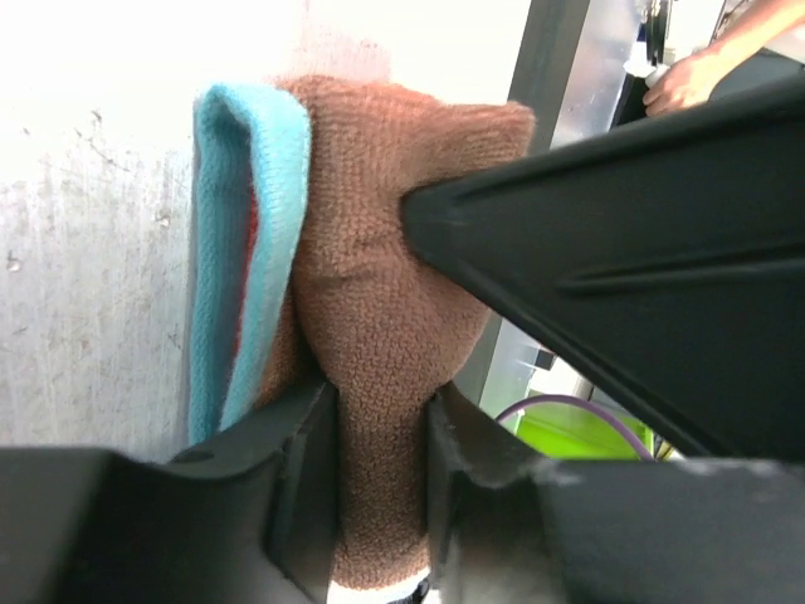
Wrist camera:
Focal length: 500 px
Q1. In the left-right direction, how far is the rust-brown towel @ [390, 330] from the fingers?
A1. right 0.3 cm

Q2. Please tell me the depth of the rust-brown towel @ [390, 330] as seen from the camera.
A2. about 10.7 cm

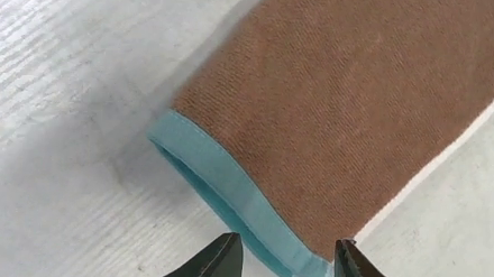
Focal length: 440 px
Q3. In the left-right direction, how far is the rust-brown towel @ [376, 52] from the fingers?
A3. right 4.1 cm

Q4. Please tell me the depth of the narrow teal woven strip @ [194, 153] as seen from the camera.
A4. about 17.6 cm

